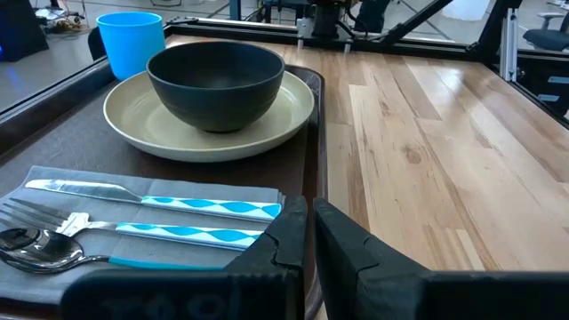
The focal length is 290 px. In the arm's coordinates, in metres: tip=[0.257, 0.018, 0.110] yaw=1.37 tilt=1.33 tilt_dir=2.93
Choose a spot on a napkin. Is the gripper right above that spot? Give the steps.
Napkin: pixel (132, 182)
Where the gripper would land: below the image
Offset right in the image: about -0.149 m
Offset up in the image: about 0.129 m
Image right, in the arm's axes = (cos(yaw), sin(yaw)) = (cos(1.37), sin(1.37)) = (0.199, 0.980)
Image up, in the arm's axes = (-sin(yaw), cos(yaw)) = (-0.980, 0.199)
Move = offset right * image right + offset up * image up = -0.149 * (0.199, 0.980) + 0.129 * (-0.980, 0.199) = (-0.156, -0.120) m
New position = tip + move = (0.257, 0.018) + (-0.156, -0.120) = (0.101, -0.102) m
Distance to move = sqrt((-0.156)^2 + (-0.120)^2) = 0.197 m
Lined up (within 0.02 m)? 0.197 >= 0.02, so no
